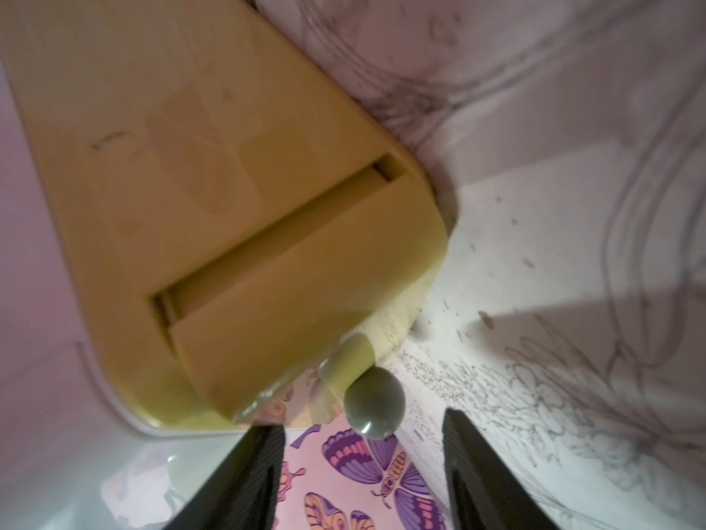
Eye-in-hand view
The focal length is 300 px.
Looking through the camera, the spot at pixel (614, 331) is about 53mm away.
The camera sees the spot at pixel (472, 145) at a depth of 59mm.
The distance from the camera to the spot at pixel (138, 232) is 64mm.
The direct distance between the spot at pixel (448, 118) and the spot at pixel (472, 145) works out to 7mm.
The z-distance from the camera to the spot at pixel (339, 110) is 80mm.
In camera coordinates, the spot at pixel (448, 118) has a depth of 61mm.
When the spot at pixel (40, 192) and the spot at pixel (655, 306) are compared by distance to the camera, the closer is the spot at pixel (655, 306).
